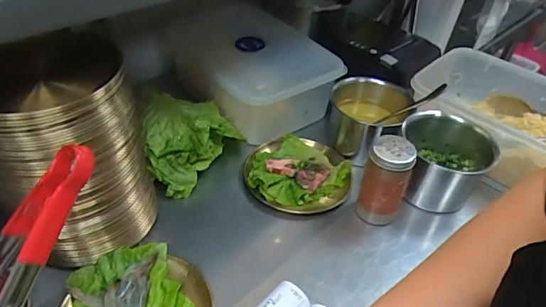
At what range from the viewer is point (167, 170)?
25.02 inches

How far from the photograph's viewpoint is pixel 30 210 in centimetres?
36.6

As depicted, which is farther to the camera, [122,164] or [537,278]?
[122,164]

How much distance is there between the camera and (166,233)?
22.88 inches

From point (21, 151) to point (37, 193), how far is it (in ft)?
0.243

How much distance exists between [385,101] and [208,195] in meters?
0.341

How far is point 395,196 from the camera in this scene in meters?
0.568

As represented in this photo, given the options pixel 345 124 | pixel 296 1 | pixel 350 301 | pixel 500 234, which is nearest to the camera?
pixel 500 234

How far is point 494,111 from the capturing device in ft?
2.531

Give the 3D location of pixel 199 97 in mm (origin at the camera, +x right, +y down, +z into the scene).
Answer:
(-158, -120, 922)

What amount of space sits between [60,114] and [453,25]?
863 mm

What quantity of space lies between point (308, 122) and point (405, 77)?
0.632 feet

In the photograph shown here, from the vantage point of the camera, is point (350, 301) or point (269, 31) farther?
point (269, 31)

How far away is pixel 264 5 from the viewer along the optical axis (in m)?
1.037

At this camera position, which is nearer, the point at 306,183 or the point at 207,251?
the point at 207,251

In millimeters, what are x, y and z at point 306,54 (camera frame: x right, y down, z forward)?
(66, -193, 834)

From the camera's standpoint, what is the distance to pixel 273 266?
0.556 m

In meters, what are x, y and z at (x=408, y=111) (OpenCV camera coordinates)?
(0.219, -0.067, 0.694)

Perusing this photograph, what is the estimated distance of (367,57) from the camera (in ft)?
2.576

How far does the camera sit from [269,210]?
0.622 m

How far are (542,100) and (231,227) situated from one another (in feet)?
1.900

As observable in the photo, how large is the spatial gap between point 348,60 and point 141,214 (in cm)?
44.9

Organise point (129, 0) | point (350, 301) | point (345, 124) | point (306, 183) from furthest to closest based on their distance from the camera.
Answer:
point (345, 124)
point (306, 183)
point (350, 301)
point (129, 0)
